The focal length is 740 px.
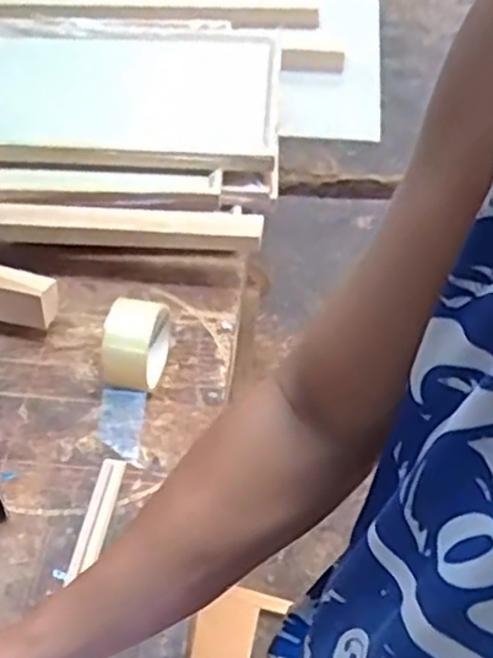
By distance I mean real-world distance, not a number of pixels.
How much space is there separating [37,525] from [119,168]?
1.561 feet

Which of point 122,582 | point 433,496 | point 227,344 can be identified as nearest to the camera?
point 433,496

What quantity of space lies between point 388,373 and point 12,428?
0.466m

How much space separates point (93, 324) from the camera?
0.866m

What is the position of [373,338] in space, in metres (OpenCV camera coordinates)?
(0.068, 0.007, 0.412)

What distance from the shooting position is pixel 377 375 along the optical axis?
1.378 feet

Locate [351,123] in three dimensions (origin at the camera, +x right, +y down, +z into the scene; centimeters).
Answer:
(16.5, -32.0, 130.8)

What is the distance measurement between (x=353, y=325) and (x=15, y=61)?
0.900m

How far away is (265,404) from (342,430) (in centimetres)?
4.8

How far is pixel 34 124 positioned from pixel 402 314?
3.046 ft

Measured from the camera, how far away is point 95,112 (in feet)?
4.124

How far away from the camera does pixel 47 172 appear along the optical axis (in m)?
0.959

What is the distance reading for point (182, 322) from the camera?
0.882m

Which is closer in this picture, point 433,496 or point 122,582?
point 433,496

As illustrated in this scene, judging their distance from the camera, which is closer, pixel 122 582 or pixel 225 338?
pixel 122 582

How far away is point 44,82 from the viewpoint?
1.161m

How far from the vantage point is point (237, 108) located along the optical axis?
1.381 metres

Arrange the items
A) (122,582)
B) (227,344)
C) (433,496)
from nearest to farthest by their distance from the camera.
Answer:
1. (433,496)
2. (122,582)
3. (227,344)

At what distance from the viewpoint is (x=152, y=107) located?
1308 millimetres

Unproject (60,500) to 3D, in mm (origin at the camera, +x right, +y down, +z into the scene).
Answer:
(-179, 164, 683)

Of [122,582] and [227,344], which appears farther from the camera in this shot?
[227,344]

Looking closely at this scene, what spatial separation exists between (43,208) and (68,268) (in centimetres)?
8.3

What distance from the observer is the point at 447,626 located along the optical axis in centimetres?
27.7
